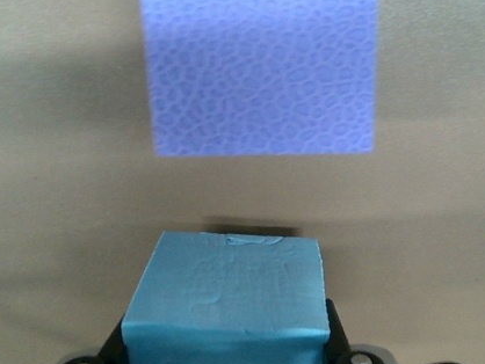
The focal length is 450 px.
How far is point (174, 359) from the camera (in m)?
0.122
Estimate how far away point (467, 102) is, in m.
0.172
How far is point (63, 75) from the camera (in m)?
0.174
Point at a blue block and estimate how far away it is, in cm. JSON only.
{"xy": [225, 328], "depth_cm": 12.1}
